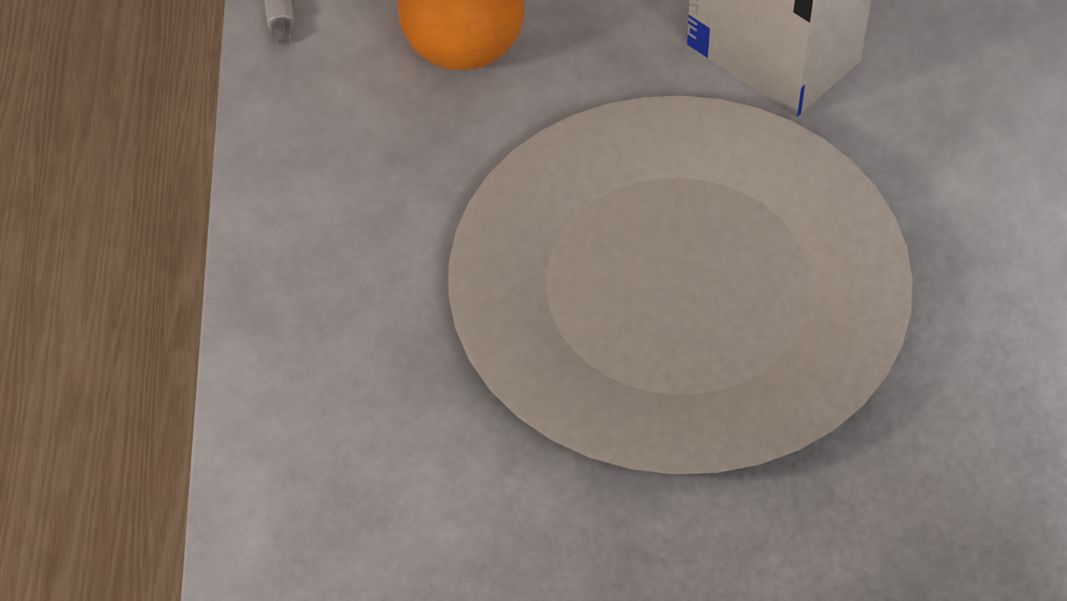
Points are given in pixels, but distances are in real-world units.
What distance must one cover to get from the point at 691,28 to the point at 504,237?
0.199 metres

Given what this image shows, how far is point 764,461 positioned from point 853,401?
63 millimetres

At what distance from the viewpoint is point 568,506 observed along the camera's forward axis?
951 mm

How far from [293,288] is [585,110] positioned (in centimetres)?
21.3

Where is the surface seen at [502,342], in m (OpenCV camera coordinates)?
(-0.018, 0.024, 0.998)

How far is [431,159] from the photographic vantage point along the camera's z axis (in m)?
1.091

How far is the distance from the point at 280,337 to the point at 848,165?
355mm

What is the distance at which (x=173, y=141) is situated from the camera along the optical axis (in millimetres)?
1955

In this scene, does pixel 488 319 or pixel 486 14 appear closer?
pixel 488 319

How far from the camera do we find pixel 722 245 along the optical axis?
1041 mm

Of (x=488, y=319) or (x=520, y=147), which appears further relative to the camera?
(x=520, y=147)

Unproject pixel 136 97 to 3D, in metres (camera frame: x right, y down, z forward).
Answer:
(-0.452, -0.231, 1.994)

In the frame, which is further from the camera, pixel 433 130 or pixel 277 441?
pixel 433 130

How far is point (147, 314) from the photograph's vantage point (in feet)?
5.979

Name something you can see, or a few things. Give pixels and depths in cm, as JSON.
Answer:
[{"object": "plate", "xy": [680, 284], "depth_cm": 102.6}]

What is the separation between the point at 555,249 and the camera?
1.044m

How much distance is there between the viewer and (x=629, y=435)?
0.961 m

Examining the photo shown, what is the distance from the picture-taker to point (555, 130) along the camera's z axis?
3.551 ft
